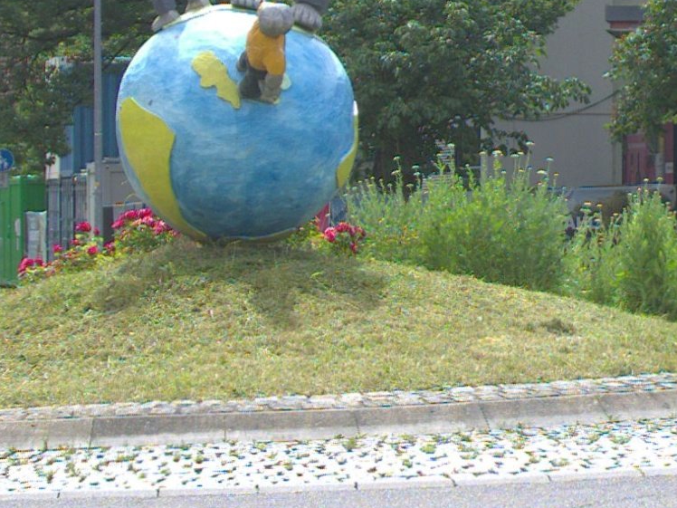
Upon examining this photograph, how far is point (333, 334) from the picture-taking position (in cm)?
2094

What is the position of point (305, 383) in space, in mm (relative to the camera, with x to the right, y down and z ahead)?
(-202, 793, 19096)

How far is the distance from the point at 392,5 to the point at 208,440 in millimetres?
29810

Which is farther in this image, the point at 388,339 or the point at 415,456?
the point at 388,339

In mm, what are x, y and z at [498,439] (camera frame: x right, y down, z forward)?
(912, 1054, 17716)

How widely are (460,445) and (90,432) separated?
2208 mm

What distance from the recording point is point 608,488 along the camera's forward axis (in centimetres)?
1532

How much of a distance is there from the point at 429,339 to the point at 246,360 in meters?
1.38

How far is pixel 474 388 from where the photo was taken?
62.1 feet

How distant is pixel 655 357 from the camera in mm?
20320

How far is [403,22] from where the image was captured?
155ft

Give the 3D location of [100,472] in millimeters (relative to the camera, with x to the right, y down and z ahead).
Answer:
(-1279, 1167, 16782)

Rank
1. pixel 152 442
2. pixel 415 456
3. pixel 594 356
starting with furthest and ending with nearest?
pixel 594 356, pixel 152 442, pixel 415 456

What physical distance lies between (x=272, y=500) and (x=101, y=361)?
18.6ft

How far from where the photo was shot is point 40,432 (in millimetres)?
18143

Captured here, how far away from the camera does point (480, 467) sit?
16.2m

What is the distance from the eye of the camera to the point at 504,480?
1575 cm

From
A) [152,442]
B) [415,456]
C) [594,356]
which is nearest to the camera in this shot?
[415,456]

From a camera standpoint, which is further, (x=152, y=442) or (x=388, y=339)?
(x=388, y=339)

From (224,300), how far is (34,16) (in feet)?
124

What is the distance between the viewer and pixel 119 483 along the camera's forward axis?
16.3 m

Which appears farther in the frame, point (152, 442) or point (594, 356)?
point (594, 356)

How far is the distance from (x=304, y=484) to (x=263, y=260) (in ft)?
23.6
